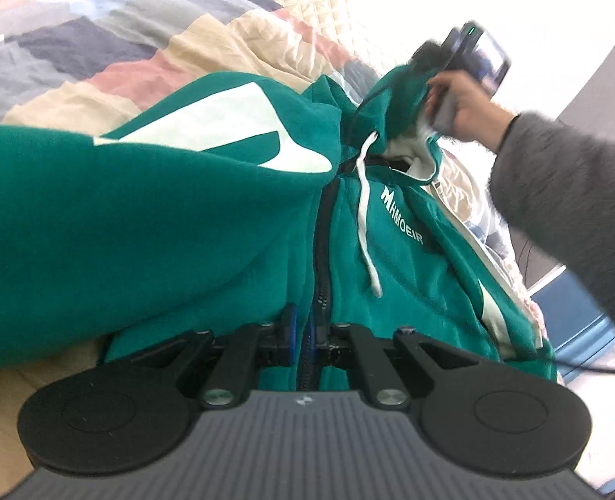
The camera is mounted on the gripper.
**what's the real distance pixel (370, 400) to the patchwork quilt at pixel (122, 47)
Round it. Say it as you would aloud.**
forty-eight centimetres

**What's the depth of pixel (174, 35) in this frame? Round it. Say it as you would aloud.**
thirty-five centimetres

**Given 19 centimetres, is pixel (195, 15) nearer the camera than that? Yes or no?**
no

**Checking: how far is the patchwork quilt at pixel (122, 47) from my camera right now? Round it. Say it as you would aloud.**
twenty-eight centimetres

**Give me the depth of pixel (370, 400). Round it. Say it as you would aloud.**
six centimetres

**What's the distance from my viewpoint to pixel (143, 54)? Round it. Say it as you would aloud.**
thirty-one centimetres

